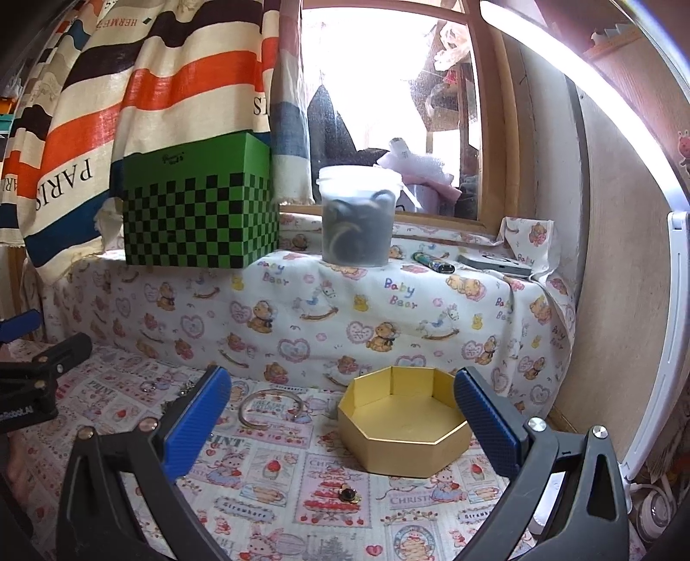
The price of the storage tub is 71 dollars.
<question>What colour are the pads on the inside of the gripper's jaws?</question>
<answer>The pads on the gripper's jaws are blue.</answer>
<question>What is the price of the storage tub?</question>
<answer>The storage tub costs 71 dollars.</answer>
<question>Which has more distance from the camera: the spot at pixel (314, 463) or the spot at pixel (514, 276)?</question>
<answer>spot at pixel (514, 276)</answer>
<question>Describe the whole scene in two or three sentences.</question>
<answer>A robot gripper with padded jaws reaches over a table covered in patterned cloth, where an open container and a few small items of jewellery-like appearance lie. Behind it, a raised ledge draped in a teddy bear print holds a checkered box and a lidded bucket. A window with a striped curtain lets in bright light, and a curved white lamp stands on the right.</answer>
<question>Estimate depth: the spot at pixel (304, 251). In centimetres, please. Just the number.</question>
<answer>34.5</answer>
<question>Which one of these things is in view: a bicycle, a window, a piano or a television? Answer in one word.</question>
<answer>Window</answer>
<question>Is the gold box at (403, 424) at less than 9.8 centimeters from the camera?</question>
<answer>No</answer>
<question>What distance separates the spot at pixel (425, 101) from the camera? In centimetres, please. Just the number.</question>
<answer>96.3</answer>
